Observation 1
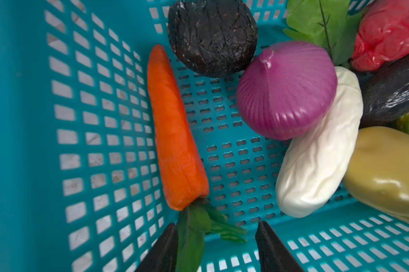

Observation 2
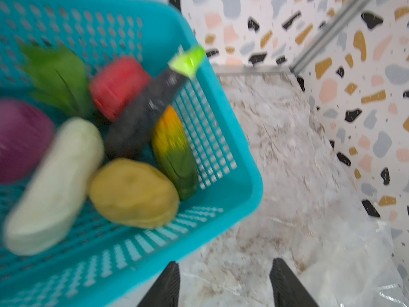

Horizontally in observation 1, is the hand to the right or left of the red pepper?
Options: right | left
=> left
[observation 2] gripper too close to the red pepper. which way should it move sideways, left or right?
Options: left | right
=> right
